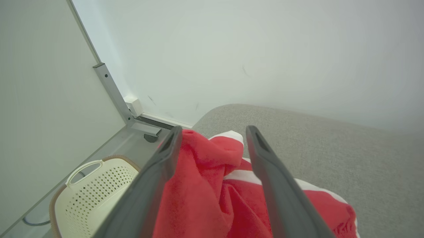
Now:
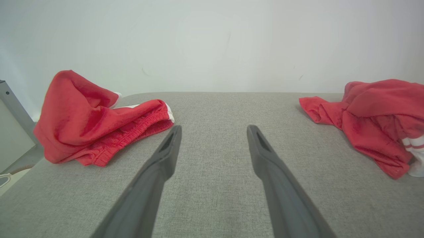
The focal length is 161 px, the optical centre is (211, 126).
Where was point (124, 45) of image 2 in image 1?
[228, 46]
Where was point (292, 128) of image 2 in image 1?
out of view
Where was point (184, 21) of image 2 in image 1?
[329, 20]
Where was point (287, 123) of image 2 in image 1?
out of view
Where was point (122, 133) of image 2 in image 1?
out of view
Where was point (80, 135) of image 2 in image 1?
out of view
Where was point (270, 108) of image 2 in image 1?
out of view
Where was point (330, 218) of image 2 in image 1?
out of view
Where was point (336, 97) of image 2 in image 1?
out of view
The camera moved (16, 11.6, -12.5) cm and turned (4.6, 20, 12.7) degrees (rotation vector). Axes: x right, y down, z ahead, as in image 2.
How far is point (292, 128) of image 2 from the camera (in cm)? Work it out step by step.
In image 1: out of view, so can't triangulate
Depth ≈ 28.9 cm
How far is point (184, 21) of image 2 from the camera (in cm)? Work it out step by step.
In image 1: (329, 20)
Lens distortion: too large to triangulate
Depth ≈ 52.2 cm
